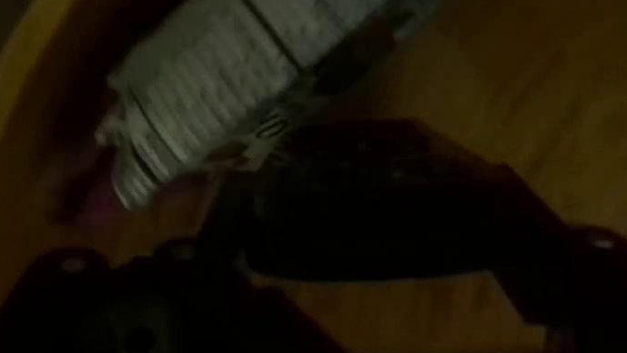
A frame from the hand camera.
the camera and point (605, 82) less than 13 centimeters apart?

No

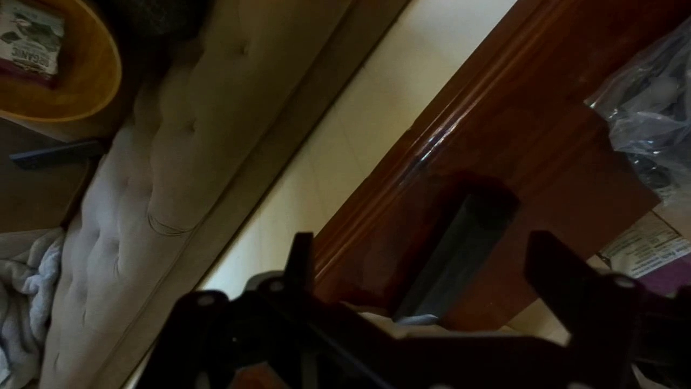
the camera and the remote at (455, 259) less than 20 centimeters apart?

No

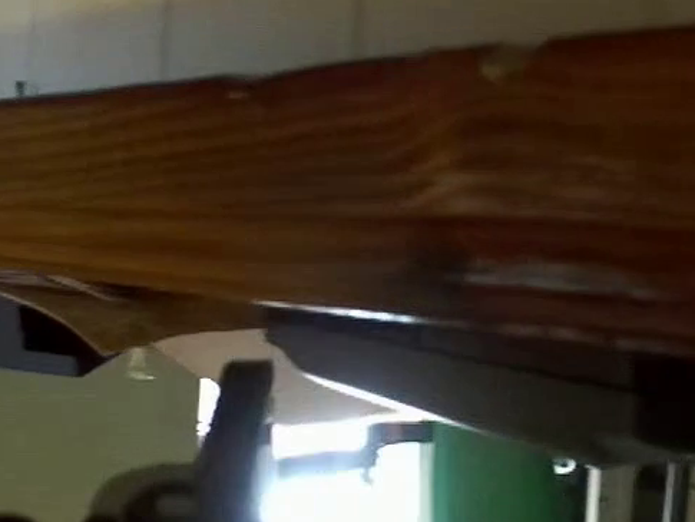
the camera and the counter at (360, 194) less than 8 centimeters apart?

No

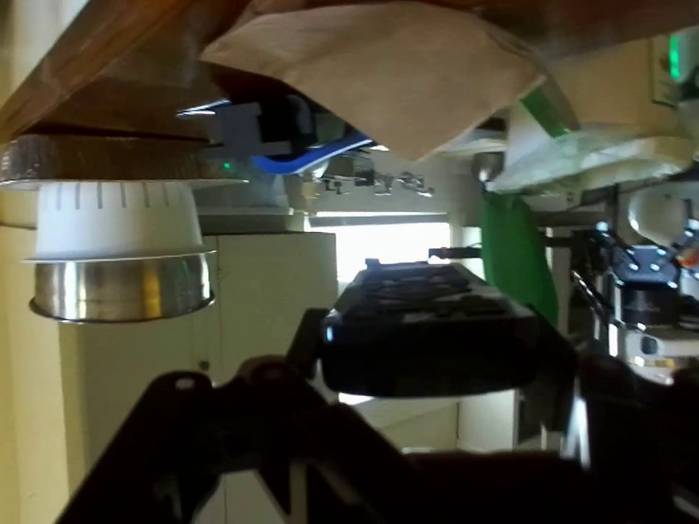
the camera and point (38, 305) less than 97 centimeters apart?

Yes

